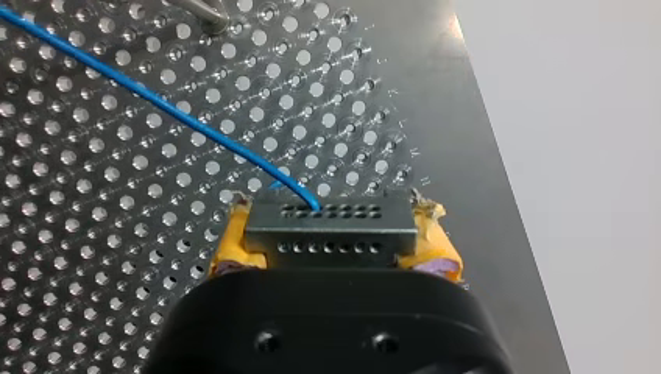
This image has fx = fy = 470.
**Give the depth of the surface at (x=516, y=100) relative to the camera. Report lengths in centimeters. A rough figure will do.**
The depth is 34 cm.

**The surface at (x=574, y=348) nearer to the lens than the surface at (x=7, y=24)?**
no

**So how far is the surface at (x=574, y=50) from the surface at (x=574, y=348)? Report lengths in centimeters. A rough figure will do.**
Approximately 24 cm.

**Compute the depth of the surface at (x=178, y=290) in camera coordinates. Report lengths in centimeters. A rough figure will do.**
Its depth is about 35 cm.

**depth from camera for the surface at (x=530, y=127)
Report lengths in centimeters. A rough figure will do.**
It's about 35 cm away.

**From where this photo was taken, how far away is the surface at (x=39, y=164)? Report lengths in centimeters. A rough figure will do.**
Roughly 32 cm from the viewpoint.

